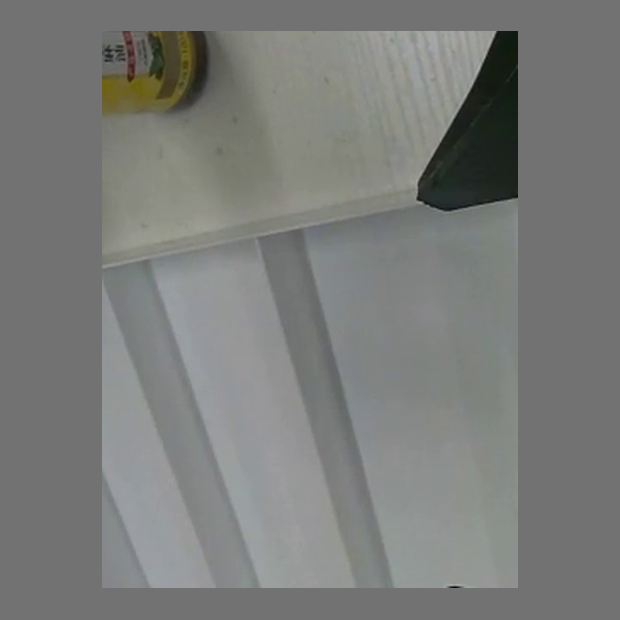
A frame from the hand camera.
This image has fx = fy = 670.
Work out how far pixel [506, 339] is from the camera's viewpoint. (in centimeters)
27.1
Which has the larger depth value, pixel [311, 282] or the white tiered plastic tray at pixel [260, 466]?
white tiered plastic tray at pixel [260, 466]
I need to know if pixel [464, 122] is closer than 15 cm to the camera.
yes
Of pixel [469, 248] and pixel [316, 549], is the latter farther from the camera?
yes
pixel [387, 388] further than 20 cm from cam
yes
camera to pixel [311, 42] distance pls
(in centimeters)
26.5
